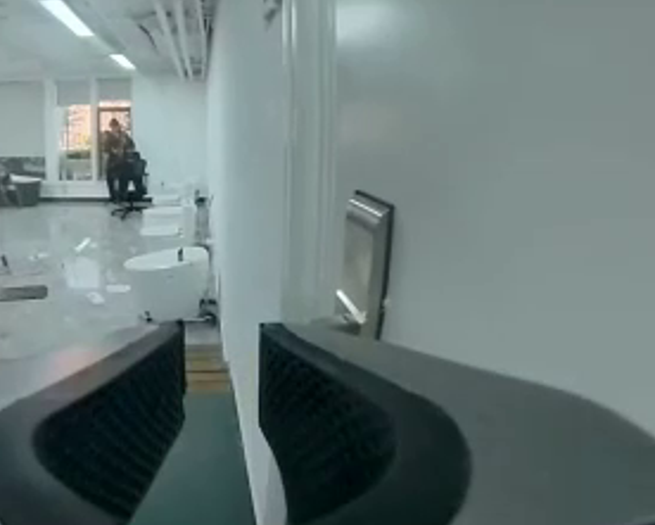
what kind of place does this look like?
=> it looks like a big indoor room with white walls, a shiny floor and white tubs or basins along the wall.
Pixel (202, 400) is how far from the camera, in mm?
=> approximately 1746 millimetres
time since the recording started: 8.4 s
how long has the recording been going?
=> 8.4 seconds
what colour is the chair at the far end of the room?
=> the chair is black.
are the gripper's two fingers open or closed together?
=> they're open, with a gap between them.
